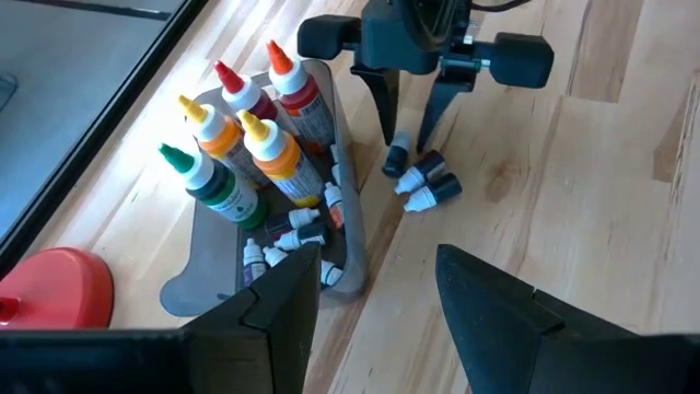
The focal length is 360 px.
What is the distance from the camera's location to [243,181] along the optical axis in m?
0.301

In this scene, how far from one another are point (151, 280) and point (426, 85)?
1.095 ft

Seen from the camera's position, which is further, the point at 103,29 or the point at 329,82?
the point at 103,29

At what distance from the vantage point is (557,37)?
1.091 feet

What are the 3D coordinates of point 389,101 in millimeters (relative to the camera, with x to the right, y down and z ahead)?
(31, -82, 294)

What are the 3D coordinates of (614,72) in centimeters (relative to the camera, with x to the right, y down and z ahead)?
(22.5, -10.9, 30.2)

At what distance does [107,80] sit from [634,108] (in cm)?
251.3

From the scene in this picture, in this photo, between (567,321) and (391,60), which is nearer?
(567,321)

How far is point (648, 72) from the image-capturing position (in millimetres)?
293

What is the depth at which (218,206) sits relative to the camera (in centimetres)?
28.9

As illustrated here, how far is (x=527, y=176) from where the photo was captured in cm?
28.6

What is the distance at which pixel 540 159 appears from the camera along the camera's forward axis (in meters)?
0.290

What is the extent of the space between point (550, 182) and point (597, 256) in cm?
6.4

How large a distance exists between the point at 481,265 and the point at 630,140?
271 mm

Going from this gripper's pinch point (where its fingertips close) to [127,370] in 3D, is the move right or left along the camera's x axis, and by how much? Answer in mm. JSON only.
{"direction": "left", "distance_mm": 33}

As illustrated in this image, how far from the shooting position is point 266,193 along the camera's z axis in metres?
0.344

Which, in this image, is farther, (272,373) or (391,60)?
(391,60)

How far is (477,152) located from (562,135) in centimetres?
6.9

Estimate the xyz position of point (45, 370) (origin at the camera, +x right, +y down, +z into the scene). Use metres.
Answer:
(-0.031, 0.017, 0.035)

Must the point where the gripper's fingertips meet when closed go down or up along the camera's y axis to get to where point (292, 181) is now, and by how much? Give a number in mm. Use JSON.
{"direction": "up", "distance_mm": 34}

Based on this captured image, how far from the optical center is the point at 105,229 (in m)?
0.396

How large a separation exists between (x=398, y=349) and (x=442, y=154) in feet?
0.547

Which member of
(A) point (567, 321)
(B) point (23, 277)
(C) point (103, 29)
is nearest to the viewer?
(A) point (567, 321)

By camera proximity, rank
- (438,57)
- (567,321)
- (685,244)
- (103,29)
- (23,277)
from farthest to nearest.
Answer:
(103,29) → (23,277) → (685,244) → (438,57) → (567,321)

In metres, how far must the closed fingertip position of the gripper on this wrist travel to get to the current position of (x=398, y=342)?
0.178

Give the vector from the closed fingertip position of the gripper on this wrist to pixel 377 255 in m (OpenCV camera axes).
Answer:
(0.011, 0.027, 0.185)

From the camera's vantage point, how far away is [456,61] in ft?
0.848
